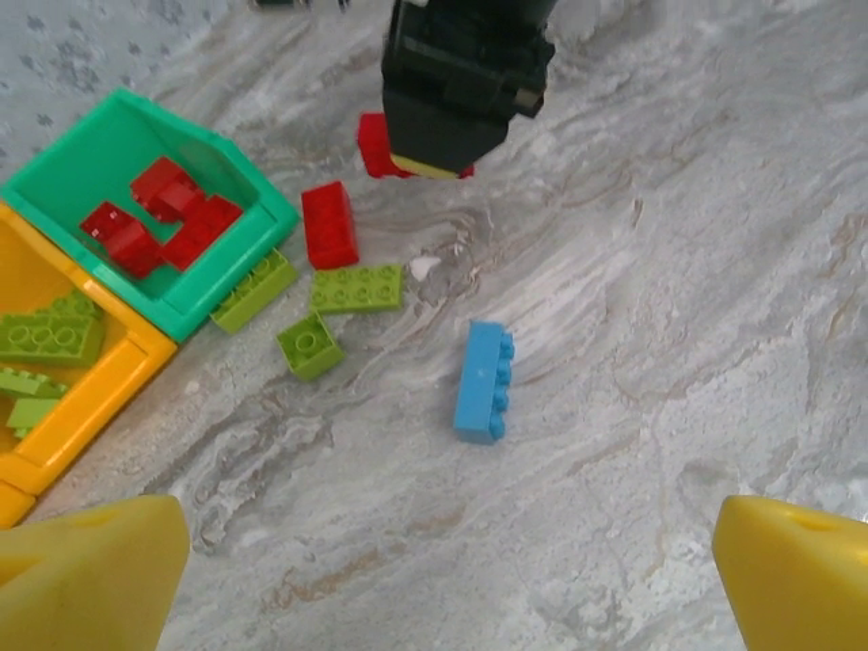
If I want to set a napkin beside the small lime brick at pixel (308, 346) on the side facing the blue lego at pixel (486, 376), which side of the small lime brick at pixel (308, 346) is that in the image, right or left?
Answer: right
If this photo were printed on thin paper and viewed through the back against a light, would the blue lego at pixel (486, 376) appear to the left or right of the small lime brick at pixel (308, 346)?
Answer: left
